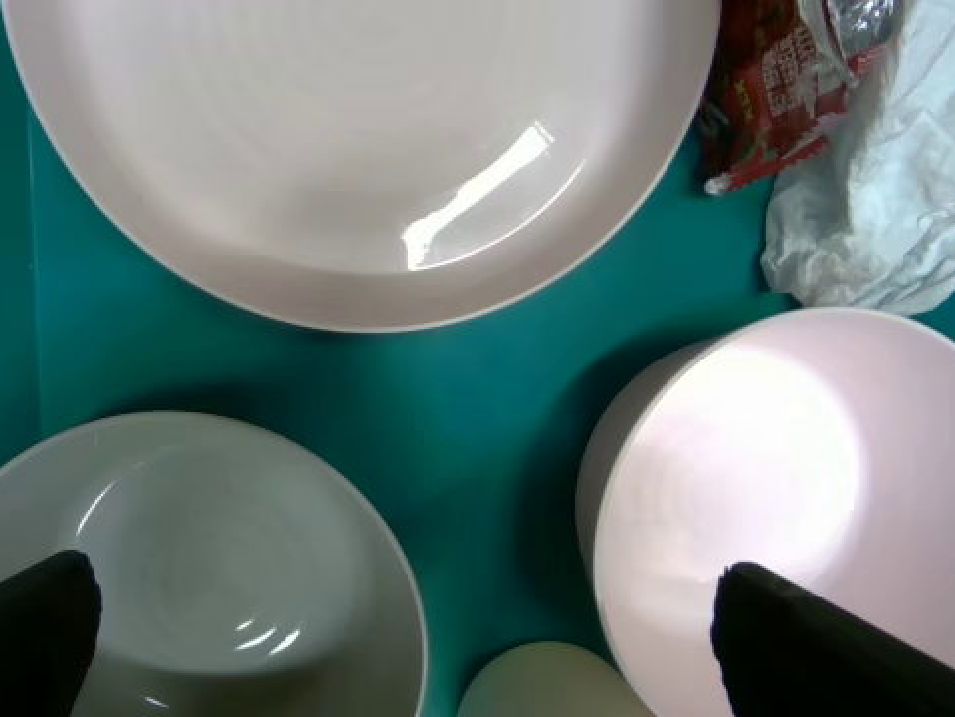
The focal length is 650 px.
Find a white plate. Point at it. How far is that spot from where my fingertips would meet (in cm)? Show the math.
Where the fingertips would meet: at (403, 589), depth ≈ 9.5 cm
White plate: at (371, 160), depth ≈ 18.7 cm
Forward = object depth - fingertip depth = 18.7 - 9.5 = 9.2 cm
Right of the fingertips ≈ -1.0 cm
Down from the fingertips ≈ -9.1 cm
Distance = sqrt(forward^2 + right^2 + down^2) = sqrt(9.2^2 + (-1.0)^2 + (-9.1)^2) = 13.0 cm
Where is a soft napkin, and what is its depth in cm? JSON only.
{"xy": [882, 210], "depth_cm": 17.4}
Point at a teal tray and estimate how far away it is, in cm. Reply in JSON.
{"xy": [450, 411], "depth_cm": 19.7}
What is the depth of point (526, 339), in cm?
19.7
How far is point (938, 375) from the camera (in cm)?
16.8
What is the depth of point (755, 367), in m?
0.198
